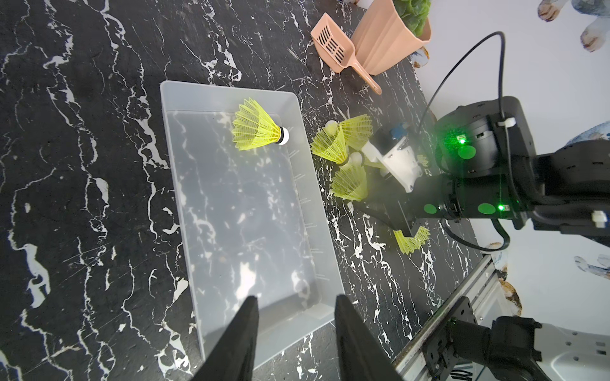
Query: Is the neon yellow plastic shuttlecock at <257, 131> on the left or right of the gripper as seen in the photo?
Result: From what I can see, left.
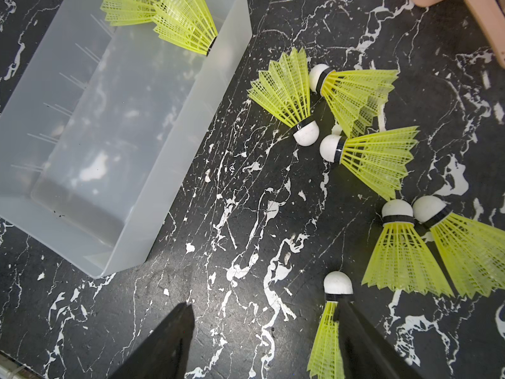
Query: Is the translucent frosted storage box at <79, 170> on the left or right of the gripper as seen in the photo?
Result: From what I can see, left.
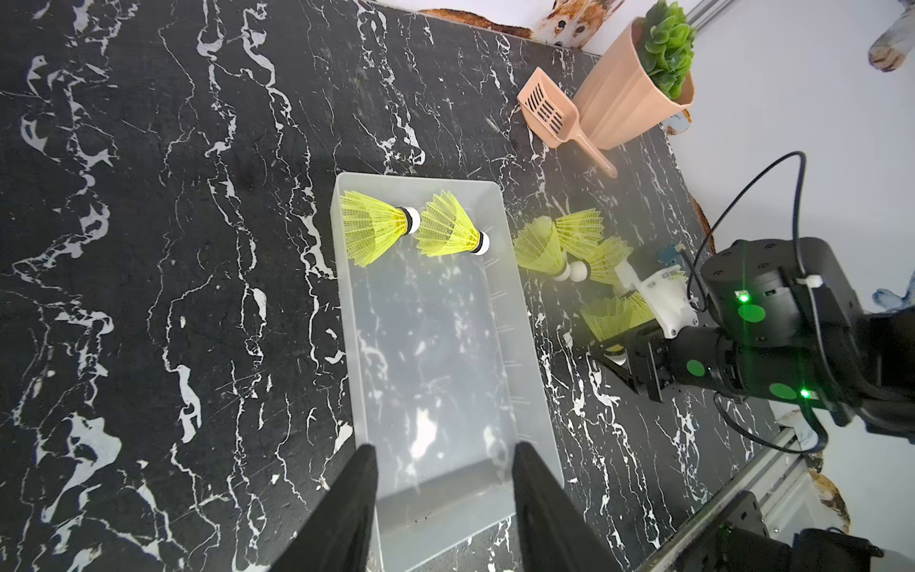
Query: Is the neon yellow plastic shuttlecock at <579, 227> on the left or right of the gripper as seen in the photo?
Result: From what I can see, right.
